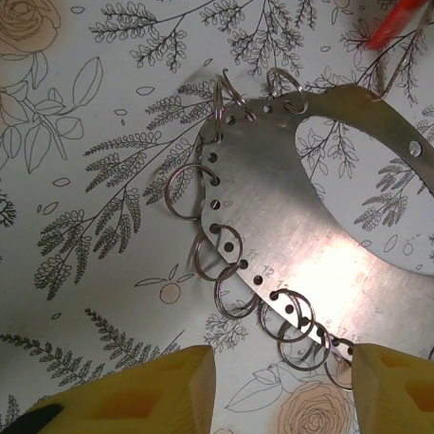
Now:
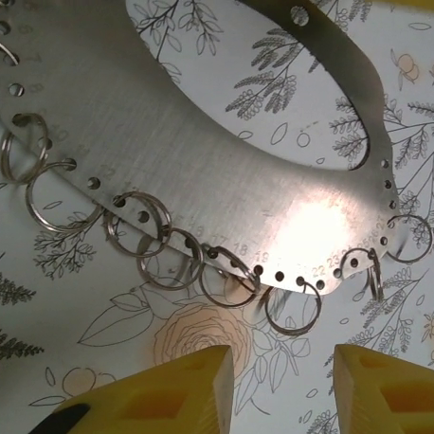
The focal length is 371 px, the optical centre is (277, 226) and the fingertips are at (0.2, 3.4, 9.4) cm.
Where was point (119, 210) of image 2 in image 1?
[273, 303]
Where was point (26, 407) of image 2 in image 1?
out of view
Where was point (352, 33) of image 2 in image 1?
out of view
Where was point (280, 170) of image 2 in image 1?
[389, 273]
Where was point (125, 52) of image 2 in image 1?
[290, 175]
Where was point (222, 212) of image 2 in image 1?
[346, 308]
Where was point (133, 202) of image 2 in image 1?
[283, 297]
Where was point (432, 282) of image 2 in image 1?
out of view
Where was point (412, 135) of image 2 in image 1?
out of view
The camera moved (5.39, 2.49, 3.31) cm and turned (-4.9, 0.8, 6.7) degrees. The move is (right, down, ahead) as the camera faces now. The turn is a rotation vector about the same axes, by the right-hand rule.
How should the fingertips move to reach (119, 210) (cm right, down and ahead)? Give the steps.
In image 1: (273, 303)
Lens distortion: small
Without the rotation = (273, 303) rotated by (4.9, -0.8, -6.7) degrees = (275, 271)
Shift in x = 275 − 119 = 156 px
Pixels from centre = 275 − 277 = -2 px
Depth = (focal length × move right − pixels from centre × move ahead) ÷ shift = (371 × 5.39 − (-2) × 3.31) ÷ 156 = (1999.69 − (-6.62)) ÷ 156 = 2006.31 ÷ 156 = 12.9 cm
Right of the camera = (x − centre x) × depth ÷ focal length = (119 − 277) × 12.9 ÷ 371 = -5.5 cm
Down from the camera = (y − centre y) × depth ÷ focal length = (210 − 226) × 12.9 ÷ 371 = -0.6 cm
Offset = (right, down, depth) − fingertips = (-5.5, -0.6, 12.9) − (0.2, 3.4, 9.4) = (-5.7, -4.0, 3.5) cm
If I closed now, would that point be between the fingertips? no
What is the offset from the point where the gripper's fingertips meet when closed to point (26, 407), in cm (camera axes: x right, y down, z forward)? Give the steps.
In image 1: out of view, so can't triangulate
Depth by eye ≈ 12.2 cm
Right of the camera ≈ -8.4 cm
Down from the camera ≈ 6.1 cm
Offset = (right, down, depth) − fingertips = (-8.4, 6.1, 12.2) − (0.2, 3.4, 9.4) = (-8.6, 2.7, 2.8) cm
If I closed now, would that point be between the fingertips? no
